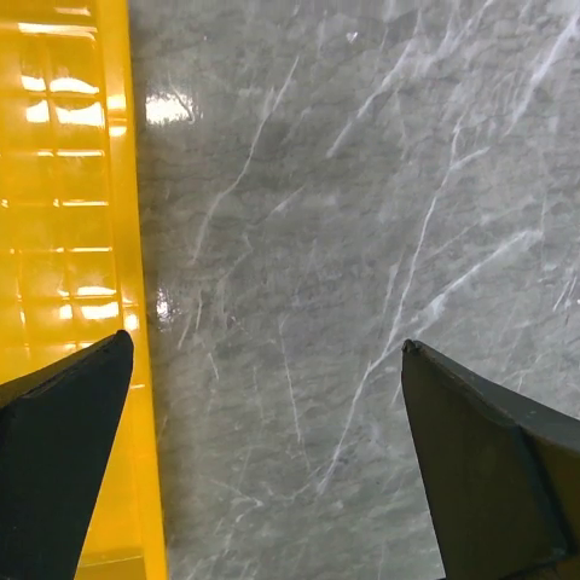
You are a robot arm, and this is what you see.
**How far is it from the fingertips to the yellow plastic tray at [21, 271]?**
around 18.6 centimeters

